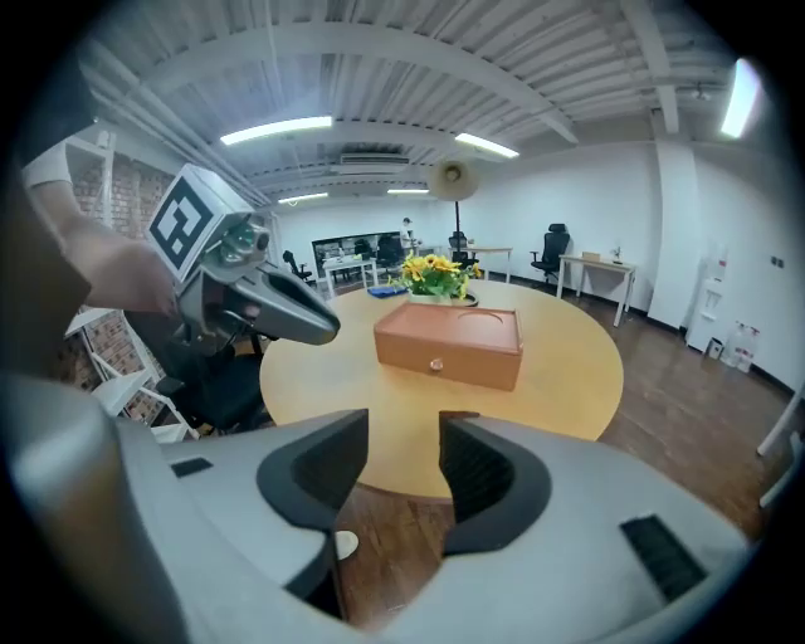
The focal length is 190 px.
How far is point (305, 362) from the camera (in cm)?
36.9
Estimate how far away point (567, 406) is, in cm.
19.8
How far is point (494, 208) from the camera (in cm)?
366.7
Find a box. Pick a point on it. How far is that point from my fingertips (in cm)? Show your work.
Where the fingertips would meet: pixel (392, 406), depth ≈ 10.7 cm
Box: pixel (454, 342), depth ≈ 26.4 cm
Ahead = object depth - fingertip depth = 26.4 - 10.7 = 15.7 cm
Right of the fingertips ≈ 7.9 cm
Down from the fingertips ≈ -1.7 cm
Distance = sqrt(ahead^2 + right^2 + down^2) = sqrt(15.7^2 + 7.9^2 + (-1.7)^2) = 17.7 cm
